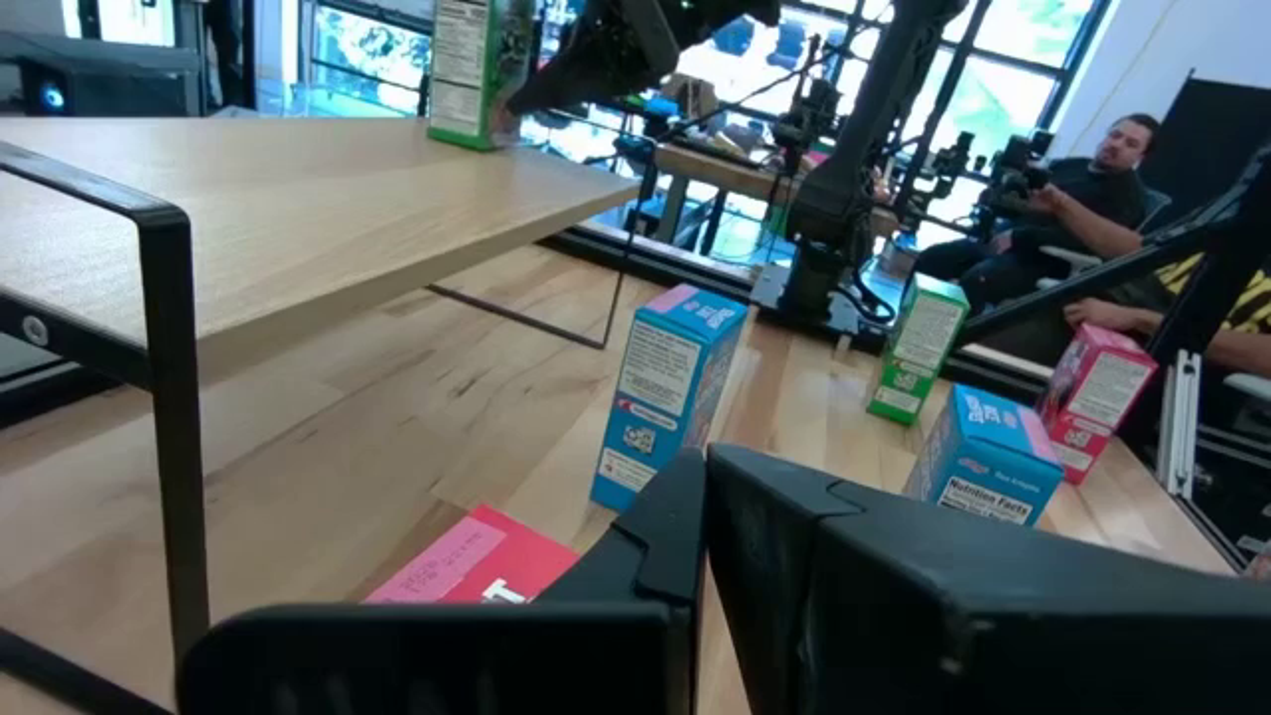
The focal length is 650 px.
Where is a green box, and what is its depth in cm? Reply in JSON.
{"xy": [934, 304], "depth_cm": 53.2}
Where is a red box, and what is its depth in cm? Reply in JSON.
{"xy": [1105, 368], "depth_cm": 51.4}
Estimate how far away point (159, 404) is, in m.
0.150
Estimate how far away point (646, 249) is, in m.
0.822
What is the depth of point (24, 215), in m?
0.191
